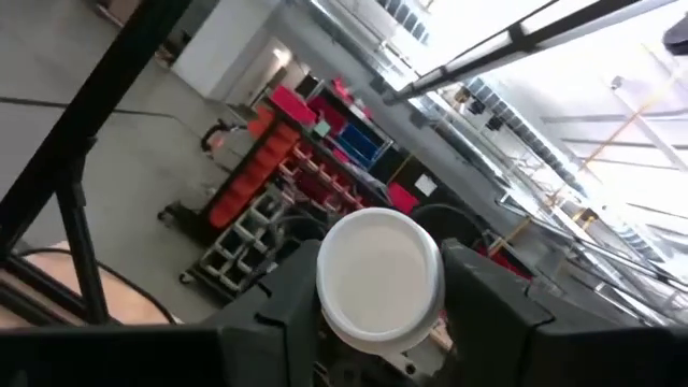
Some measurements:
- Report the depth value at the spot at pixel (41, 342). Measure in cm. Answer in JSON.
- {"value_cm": 3.4}
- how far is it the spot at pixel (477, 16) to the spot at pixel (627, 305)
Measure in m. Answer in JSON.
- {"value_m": 4.344}
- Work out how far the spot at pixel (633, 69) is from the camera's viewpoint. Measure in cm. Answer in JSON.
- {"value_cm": 275.6}
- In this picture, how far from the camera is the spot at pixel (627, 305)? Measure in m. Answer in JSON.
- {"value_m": 4.701}
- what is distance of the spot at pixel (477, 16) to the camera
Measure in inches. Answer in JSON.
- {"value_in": 134.7}
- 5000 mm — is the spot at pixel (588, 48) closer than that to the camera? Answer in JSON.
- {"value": true}
